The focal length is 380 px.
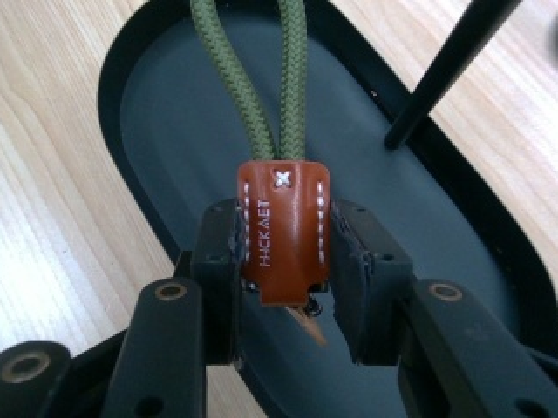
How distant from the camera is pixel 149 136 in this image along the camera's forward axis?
23.5cm

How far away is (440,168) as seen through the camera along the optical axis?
22.0 centimetres

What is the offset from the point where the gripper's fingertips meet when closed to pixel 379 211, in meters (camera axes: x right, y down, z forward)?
(0.056, -0.007, 0.109)

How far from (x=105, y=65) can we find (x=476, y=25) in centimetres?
19.2

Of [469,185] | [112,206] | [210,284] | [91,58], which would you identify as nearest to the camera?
[210,284]

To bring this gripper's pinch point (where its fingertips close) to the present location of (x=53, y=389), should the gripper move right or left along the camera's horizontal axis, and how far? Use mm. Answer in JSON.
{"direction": "left", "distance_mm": 32}

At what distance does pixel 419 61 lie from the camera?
9.57 inches

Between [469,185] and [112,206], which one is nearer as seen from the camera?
[469,185]

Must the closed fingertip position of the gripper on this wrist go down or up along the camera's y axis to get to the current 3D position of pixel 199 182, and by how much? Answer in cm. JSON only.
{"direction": "up", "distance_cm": 2.5}

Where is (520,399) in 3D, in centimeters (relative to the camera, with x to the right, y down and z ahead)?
(3.0, 2.4, 4.9)

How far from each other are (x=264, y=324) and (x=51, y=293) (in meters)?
0.13

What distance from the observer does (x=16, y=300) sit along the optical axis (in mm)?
215

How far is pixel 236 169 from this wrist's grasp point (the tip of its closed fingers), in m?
0.12

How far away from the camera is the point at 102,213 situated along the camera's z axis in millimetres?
225

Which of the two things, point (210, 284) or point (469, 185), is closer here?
point (210, 284)

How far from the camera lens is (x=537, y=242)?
22.0 centimetres

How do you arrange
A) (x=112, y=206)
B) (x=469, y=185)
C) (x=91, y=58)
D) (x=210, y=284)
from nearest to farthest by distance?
(x=210, y=284), (x=469, y=185), (x=112, y=206), (x=91, y=58)

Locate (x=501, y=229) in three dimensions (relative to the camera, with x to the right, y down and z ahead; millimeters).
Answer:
(113, 10, 201)

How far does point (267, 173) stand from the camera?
85 millimetres

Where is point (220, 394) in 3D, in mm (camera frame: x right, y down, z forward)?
(-32, 102, 204)

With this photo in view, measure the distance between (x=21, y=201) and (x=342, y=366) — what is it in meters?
0.22

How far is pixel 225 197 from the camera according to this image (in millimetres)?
226

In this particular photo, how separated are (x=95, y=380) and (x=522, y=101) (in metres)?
0.27

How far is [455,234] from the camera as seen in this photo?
0.716 feet

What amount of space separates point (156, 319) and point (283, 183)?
40 mm

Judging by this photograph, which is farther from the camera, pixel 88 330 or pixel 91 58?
pixel 91 58
